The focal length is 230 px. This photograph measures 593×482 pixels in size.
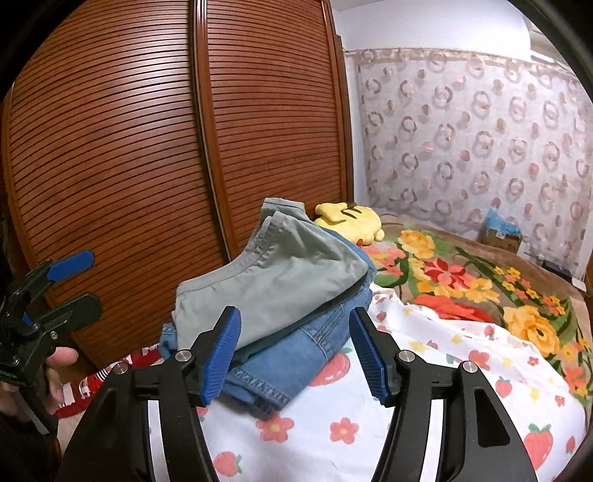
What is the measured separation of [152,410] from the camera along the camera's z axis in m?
0.22

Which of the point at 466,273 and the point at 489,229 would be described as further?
the point at 489,229

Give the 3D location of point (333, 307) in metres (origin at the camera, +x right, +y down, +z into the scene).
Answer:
(0.049, 0.061, 0.282)

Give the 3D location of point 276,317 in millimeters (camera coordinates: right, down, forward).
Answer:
(-17, 61, 237)

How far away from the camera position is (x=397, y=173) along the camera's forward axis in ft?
6.02

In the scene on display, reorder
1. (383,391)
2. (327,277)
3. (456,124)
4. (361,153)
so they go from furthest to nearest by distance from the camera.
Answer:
(361,153), (456,124), (327,277), (383,391)

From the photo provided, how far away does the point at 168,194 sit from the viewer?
612mm

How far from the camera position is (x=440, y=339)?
0.945 feet

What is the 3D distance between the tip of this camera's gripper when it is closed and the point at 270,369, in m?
0.11

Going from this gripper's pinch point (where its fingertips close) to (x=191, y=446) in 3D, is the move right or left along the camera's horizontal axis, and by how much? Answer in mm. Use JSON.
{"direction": "left", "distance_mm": 28}

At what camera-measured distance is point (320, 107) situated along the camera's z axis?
913 mm

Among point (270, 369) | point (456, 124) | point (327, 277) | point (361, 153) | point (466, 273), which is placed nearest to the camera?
point (270, 369)

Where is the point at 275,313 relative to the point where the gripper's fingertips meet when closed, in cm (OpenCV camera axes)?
(-1.9, 2.1, 11.1)

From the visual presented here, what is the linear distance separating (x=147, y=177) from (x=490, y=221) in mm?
2054

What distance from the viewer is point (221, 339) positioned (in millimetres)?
94

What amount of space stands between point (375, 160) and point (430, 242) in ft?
3.99

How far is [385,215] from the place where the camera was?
4.434 feet

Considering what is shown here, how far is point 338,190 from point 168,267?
898 mm

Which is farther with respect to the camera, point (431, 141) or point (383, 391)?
point (431, 141)

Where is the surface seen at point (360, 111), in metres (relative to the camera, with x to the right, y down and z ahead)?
(0.622, -1.333, 1.787)

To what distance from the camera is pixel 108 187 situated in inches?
18.50

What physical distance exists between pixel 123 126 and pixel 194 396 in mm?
691

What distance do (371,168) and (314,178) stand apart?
125.7 cm

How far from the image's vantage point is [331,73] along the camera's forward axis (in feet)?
2.90

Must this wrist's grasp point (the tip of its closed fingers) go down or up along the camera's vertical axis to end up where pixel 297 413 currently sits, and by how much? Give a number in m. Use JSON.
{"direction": "down", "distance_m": 0.141}

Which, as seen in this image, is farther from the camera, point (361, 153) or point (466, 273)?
point (361, 153)

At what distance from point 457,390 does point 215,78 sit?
845 millimetres
